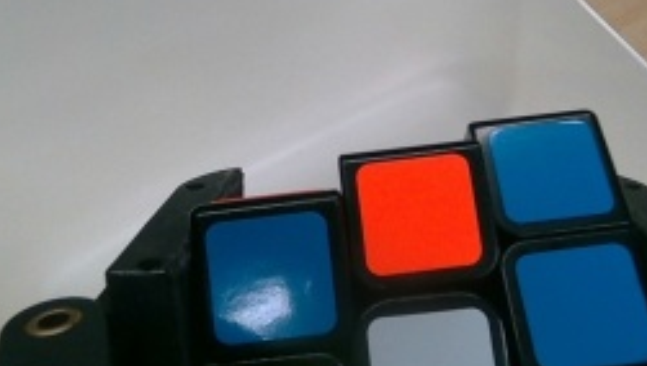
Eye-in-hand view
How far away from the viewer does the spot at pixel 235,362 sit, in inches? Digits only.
2.9
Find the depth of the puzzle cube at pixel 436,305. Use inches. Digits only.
2.9
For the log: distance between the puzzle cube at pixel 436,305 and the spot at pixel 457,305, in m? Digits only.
0.003
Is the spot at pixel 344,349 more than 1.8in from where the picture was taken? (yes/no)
yes
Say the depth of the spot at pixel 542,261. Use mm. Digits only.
75
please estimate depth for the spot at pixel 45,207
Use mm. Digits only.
222
